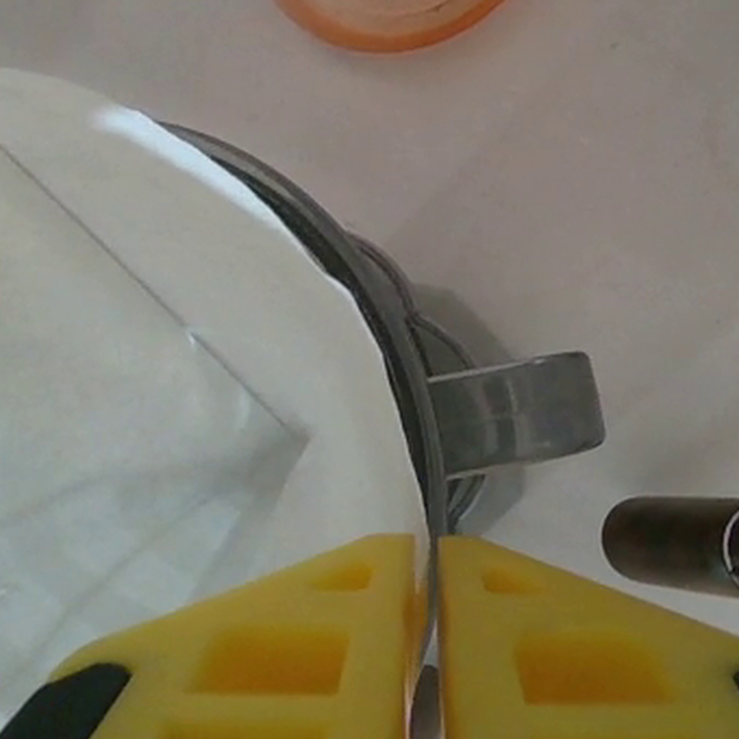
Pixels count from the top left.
Query: Say the dripper at (518, 414) is blown rightward. Does it drift toward the middle or the edge of the image?
Result: the edge
Query: If someone who confuses left with right were asked to point at the object on the right here, which would they point at, the dripper at (518, 414) or the coffee filter at (51, 403)?
Result: the coffee filter
Query: If this image were displayed mirrored, would the coffee filter at (51, 403) show up on the left or right half?
Result: right
